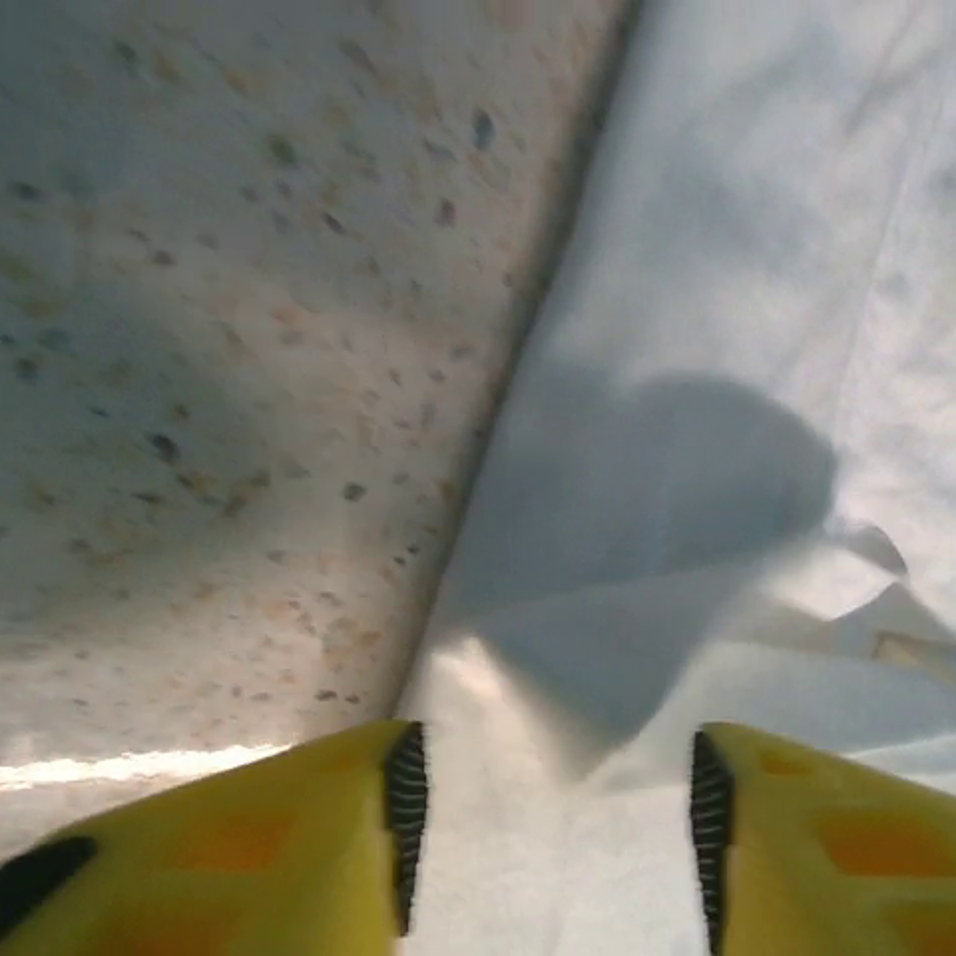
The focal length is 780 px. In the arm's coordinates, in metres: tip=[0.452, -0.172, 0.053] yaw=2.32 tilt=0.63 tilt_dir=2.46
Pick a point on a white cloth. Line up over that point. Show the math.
White cloth: at (843, 409)
Where the gripper would land: (410, 617)
Error right in the picture ~ 0.096 m
Error up in the picture ~ 0.019 m
Picture right, in the arm's axes = (cos(yaw), sin(yaw)) = (cos(2.32), sin(2.32)) = (-0.681, 0.732)
Picture up, in the arm's axes = (-sin(yaw), cos(yaw)) = (-0.732, -0.681)
Move = error right * picture right + error up * picture up = 0.096 * (-0.681, 0.732) + 0.019 * (-0.732, -0.681) = (-0.079, 0.057) m
New position = tip + move = (0.452, -0.172) + (-0.079, 0.057) = (0.373, -0.115) m
Length of the move = sqrt((-0.079)**2 + 0.057**2) = 0.097 m
Already lined up (within 0.02 m)? 0.097 >= 0.02, so no
